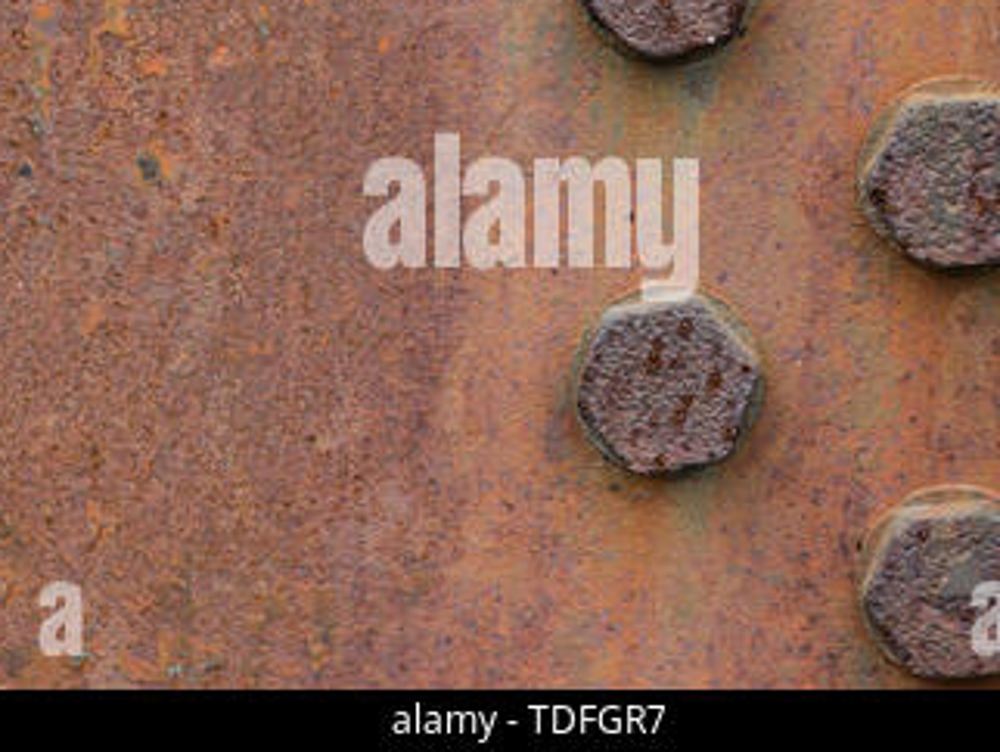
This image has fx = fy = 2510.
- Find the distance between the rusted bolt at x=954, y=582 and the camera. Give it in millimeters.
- 454 mm
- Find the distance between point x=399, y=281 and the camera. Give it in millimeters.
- 459 mm
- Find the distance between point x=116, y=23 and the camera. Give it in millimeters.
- 457 mm
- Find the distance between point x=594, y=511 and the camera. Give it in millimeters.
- 462 mm
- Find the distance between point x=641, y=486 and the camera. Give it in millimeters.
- 461 mm
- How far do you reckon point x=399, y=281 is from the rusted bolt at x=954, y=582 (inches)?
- 4.5 in
